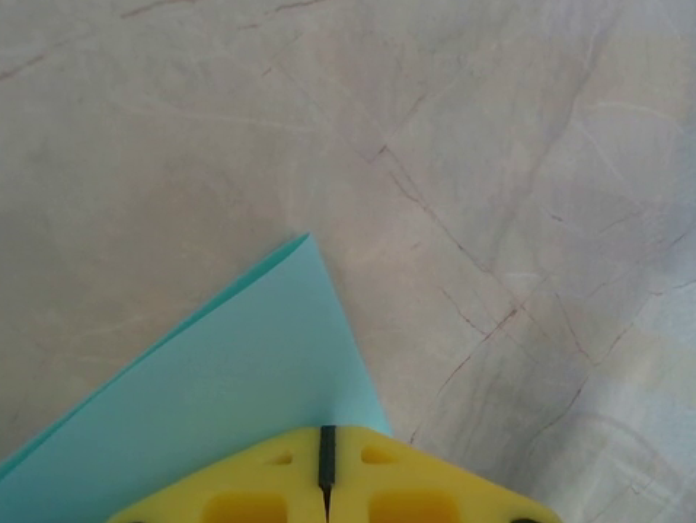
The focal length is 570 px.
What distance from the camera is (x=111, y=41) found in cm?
5.6

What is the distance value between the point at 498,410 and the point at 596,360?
0.050m

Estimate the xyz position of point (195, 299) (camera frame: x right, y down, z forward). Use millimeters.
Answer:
(-19, 5, 71)

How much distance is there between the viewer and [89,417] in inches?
2.58

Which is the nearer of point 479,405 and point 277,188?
point 277,188

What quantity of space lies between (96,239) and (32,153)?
0.036ft

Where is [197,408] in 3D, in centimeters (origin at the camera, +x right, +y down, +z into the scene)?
(-2.0, 2.0, 7.6)

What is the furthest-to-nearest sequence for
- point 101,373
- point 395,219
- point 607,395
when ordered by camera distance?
point 607,395 > point 395,219 > point 101,373

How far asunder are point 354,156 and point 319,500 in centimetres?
4.6

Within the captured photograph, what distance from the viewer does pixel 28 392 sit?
6.0 cm

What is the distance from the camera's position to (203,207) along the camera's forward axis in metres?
0.068

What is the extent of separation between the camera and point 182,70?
0.062 m

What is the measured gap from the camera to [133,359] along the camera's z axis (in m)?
0.067

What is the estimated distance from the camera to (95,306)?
62 millimetres

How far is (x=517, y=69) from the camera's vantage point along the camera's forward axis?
0.104 metres

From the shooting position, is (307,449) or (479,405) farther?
(479,405)

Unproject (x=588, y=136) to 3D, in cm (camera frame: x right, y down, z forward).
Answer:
(5.4, -2.8, 12.9)

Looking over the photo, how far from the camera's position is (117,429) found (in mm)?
68

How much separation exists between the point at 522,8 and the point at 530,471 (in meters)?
0.117

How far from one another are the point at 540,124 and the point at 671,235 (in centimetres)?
9.6

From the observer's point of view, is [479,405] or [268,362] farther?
[479,405]

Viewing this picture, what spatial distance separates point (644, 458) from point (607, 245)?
0.122m

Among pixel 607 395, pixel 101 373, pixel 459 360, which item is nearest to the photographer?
pixel 101 373
